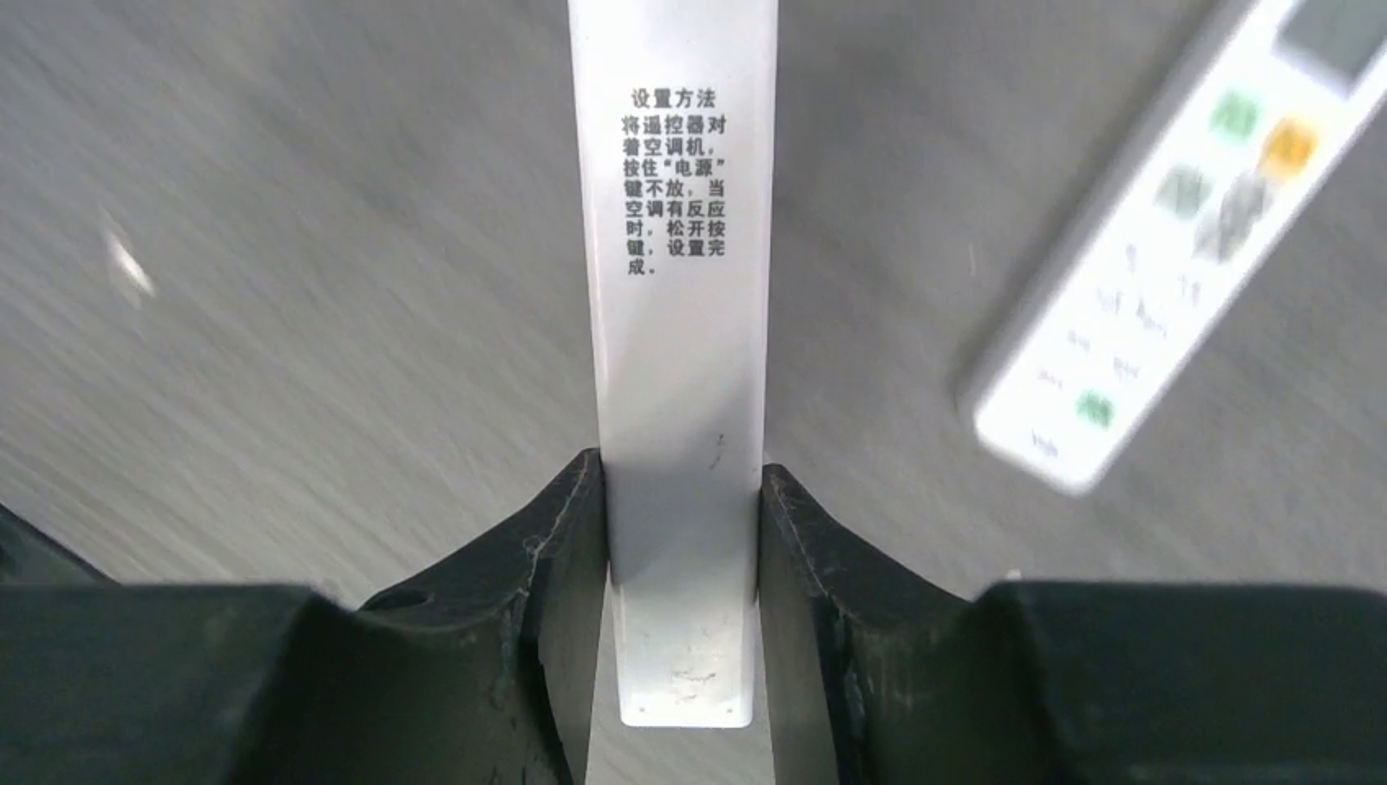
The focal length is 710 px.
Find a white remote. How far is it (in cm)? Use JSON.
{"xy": [1268, 102], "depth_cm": 15.2}
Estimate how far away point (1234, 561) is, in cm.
19.9
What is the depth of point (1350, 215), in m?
0.17
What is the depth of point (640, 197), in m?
0.11
